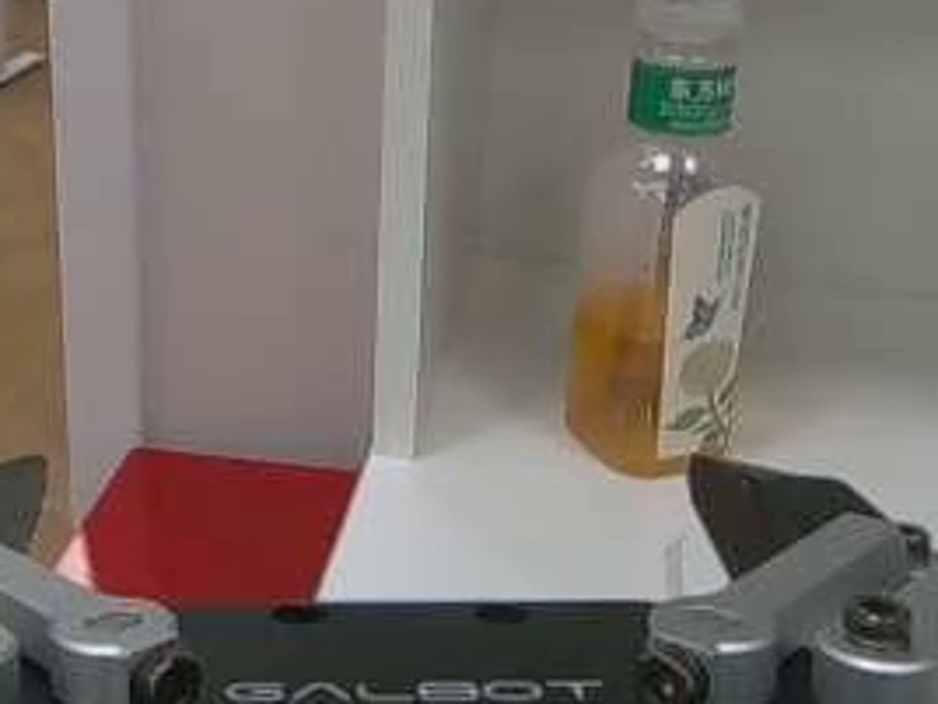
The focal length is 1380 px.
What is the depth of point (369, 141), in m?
0.803
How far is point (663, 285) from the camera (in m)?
0.541
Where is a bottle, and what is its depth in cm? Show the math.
Position in the image: (670, 225)
Opposite edges: (584, 217), (755, 236)
Span in the image = sqrt((755 - 584)**2 + (236 - 217)**2) = 172 px
True span ~ 6.7 cm
Depth = focal length * true span / span in the image = 1380 * 6.7 / 172 = 53.8 cm
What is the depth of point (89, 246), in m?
0.859
